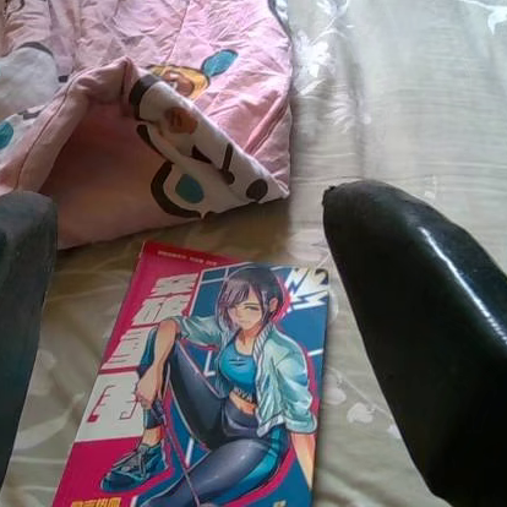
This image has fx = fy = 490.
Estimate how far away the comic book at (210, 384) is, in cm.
32.7
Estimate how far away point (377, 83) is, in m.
0.52
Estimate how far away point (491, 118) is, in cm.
48.0
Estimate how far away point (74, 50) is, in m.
0.51
